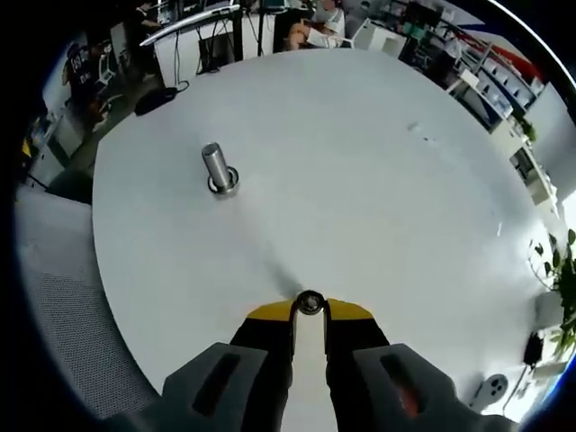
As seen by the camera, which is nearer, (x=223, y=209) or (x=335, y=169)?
(x=223, y=209)

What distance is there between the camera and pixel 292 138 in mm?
242

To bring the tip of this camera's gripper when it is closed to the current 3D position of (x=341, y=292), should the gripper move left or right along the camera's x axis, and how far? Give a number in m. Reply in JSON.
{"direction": "right", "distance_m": 0.026}

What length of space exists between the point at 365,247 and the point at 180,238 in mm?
196

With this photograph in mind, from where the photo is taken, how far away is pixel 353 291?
17.0 centimetres

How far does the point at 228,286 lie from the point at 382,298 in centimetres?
15.2

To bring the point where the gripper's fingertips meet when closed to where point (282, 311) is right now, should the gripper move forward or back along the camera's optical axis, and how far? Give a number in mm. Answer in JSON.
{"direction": "back", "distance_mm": 44}

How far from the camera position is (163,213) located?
178mm

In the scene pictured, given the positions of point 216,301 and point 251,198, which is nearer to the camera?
point 216,301

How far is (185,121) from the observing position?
243 millimetres

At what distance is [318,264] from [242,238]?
0.078 metres

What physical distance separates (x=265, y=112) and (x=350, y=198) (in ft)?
0.612

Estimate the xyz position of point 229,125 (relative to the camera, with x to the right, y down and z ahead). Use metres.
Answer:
(-0.108, -0.135, 0.243)

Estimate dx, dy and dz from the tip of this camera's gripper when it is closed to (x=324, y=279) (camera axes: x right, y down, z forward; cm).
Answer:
(0.9, 0.3, 4.5)

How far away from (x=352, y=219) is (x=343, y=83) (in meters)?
0.331

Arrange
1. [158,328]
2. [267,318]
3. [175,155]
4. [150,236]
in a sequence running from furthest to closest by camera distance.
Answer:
[175,155] > [150,236] > [158,328] > [267,318]

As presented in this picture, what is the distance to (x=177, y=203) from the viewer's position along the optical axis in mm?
185

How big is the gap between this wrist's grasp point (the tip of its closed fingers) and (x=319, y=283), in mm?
44

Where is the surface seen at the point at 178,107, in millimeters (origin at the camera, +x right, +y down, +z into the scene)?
(-235, -208, 259)

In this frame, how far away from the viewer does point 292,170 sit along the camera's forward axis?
0.219m

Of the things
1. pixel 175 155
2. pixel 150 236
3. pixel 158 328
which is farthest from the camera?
pixel 175 155

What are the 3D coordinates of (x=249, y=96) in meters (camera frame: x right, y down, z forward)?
(-0.094, -0.213, 0.279)

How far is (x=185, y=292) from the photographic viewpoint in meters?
0.149

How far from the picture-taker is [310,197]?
207 mm

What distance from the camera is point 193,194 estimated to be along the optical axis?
192 mm

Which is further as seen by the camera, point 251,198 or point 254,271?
point 251,198

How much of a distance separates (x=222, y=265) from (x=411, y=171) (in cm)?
27.8
